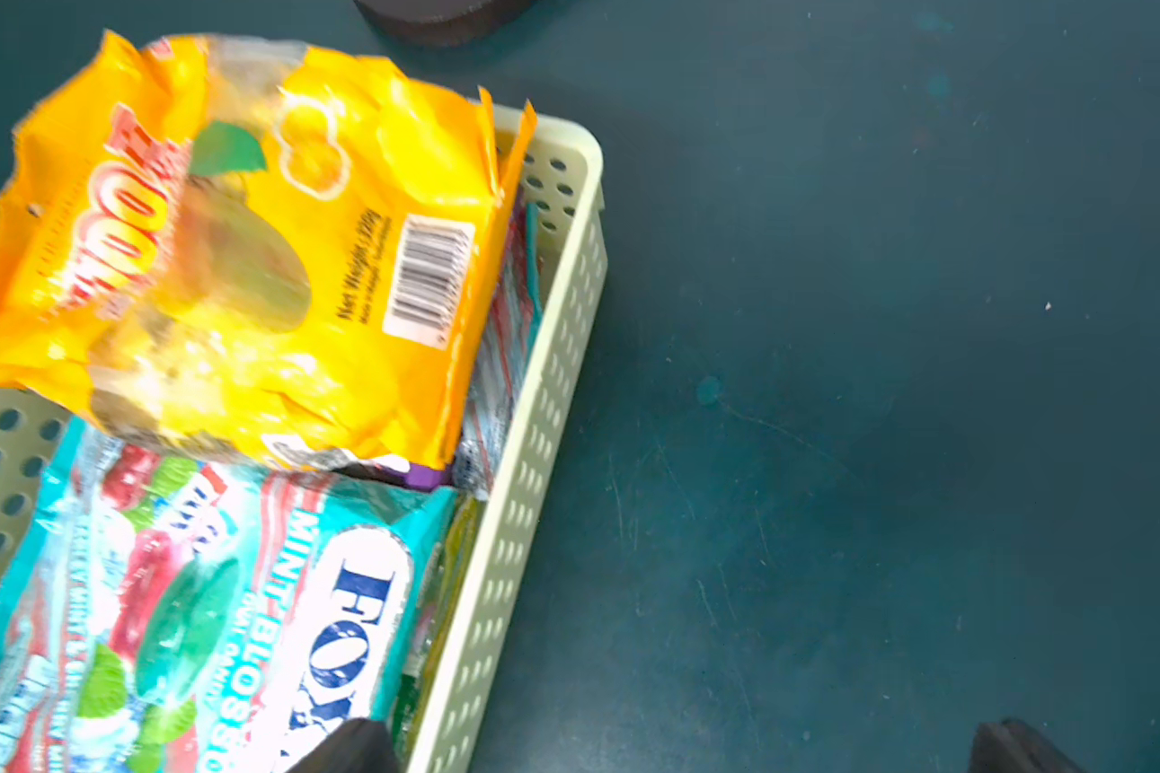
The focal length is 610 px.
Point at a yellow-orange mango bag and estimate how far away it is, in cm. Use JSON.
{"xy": [241, 256], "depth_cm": 20.1}
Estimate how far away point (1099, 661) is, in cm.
27.5
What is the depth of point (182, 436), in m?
0.204
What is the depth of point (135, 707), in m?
0.217
